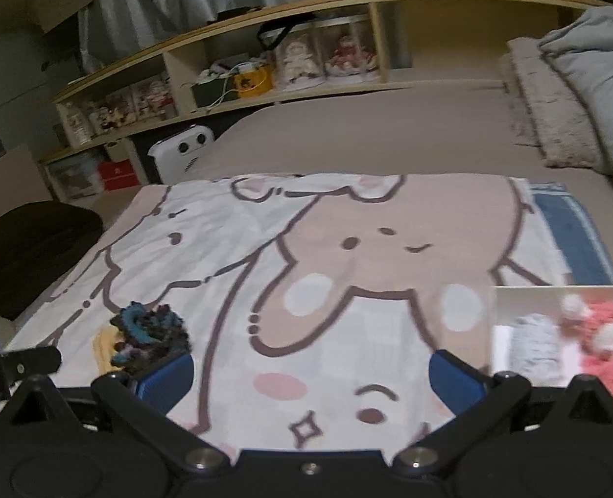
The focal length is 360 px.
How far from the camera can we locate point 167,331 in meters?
0.34

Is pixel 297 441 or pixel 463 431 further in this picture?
pixel 297 441

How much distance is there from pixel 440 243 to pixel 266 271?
0.709ft

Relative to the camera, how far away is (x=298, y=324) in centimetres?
37.0

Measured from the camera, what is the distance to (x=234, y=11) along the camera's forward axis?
0.95 metres

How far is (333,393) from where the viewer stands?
0.981 feet

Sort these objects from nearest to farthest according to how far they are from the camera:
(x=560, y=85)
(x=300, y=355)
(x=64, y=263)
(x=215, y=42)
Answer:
(x=300, y=355) → (x=560, y=85) → (x=64, y=263) → (x=215, y=42)

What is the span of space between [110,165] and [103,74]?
444 mm

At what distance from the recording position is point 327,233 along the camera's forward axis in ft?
1.58

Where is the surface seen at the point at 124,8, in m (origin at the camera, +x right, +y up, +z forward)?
(-0.831, 1.099, 1.235)

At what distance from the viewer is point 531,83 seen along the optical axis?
612 millimetres

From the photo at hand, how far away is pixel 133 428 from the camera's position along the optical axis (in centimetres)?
6.1

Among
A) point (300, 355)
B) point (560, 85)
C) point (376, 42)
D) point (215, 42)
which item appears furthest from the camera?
point (215, 42)

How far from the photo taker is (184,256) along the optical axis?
50.8 cm

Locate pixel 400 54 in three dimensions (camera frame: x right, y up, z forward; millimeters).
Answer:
(324, 687, 1123)

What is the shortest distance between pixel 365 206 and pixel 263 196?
17.4 centimetres

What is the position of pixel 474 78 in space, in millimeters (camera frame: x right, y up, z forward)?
(499, 519, 927)

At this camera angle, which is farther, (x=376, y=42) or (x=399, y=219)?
(x=376, y=42)

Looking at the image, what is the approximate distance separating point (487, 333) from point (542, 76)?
621 millimetres

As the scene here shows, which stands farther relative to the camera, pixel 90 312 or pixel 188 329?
pixel 90 312

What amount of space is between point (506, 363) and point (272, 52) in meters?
1.11

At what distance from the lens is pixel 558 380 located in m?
0.22

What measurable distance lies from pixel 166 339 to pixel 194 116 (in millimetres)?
1041
